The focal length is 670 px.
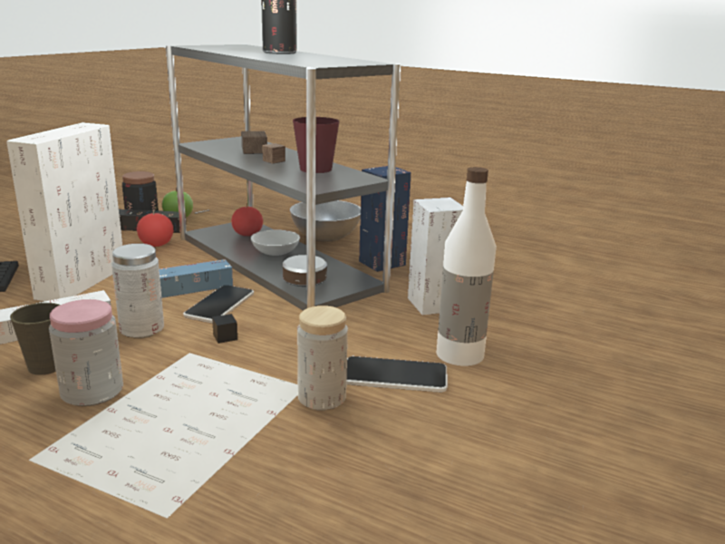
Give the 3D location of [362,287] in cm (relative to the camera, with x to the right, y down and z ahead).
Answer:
(-0.1, 3.0, 126.5)

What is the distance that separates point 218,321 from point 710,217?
1413 millimetres

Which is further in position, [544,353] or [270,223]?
[270,223]

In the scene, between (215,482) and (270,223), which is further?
(270,223)

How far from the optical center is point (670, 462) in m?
0.833

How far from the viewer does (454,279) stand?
99.4 centimetres

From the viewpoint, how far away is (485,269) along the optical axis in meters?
0.985

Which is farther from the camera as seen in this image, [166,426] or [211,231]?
[211,231]

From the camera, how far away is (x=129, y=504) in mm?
737

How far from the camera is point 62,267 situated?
119.2 cm

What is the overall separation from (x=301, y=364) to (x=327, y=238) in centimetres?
65.9

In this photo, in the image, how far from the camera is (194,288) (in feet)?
4.134

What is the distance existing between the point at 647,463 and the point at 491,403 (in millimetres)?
212

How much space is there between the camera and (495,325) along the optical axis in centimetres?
117.5

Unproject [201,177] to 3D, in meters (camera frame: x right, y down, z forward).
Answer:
(-0.496, -0.292, 2.062)

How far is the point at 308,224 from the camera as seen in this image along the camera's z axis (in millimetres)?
1117

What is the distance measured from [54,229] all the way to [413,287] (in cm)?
64.0
